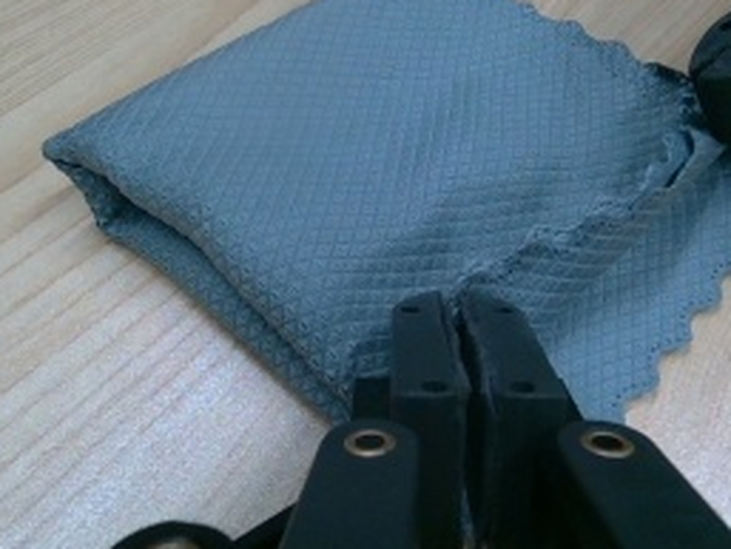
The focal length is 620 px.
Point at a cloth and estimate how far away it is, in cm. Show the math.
Position in the image: (416, 143)
Opposite edges: (242, 40), (655, 362)
Size in pixels = sqrt((655 - 242)^2 + (362 - 40)^2) = 524 px
Physical size: about 11.3 cm
Distance = focal length * physical size / size in pixels = 620 * 11.3 / 524 = 13.4 cm
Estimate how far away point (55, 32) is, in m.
0.161
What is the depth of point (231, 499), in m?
0.106
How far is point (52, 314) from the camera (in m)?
0.121
